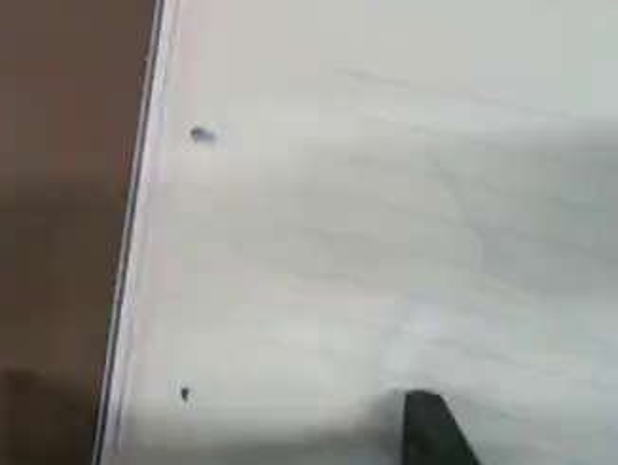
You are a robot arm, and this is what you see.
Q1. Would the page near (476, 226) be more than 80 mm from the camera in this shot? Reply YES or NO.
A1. YES

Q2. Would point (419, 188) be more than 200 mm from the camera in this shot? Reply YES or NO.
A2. NO

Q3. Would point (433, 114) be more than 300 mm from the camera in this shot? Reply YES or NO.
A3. NO

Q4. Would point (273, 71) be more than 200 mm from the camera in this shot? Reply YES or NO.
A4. NO

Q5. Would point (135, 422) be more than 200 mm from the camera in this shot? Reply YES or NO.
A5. NO

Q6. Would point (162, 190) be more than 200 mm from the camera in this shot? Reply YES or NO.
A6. NO

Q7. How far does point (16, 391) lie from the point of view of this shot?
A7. Approximately 156 mm

